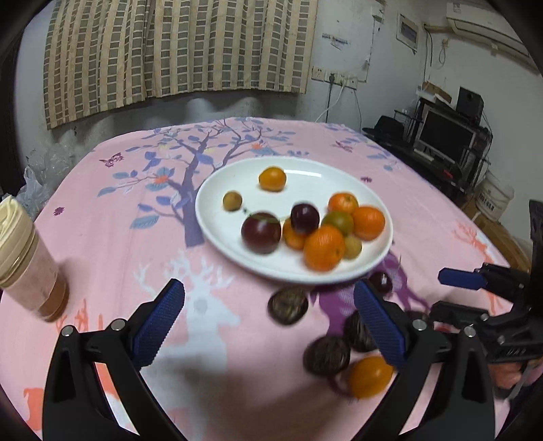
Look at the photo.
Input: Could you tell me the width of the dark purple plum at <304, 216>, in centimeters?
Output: 3 cm.
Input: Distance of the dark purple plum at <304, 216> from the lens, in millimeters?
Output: 190 mm.
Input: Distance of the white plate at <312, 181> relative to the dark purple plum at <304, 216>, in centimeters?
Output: 17 cm.
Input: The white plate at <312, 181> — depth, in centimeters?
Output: 35 cm.
